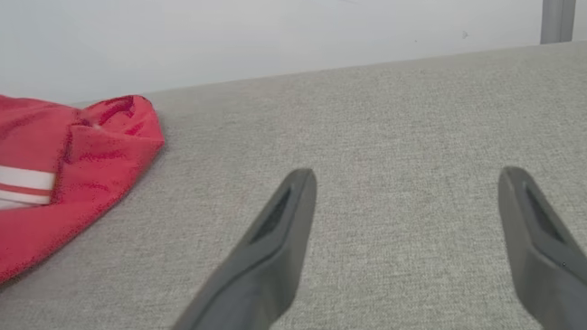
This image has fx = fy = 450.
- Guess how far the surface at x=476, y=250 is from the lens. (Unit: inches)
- Approximately 8.0 inches.
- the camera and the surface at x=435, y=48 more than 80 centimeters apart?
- Nope.
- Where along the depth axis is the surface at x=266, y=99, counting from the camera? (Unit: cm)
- Approximately 37.3 centimeters.
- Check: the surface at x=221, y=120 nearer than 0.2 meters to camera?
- Nope.
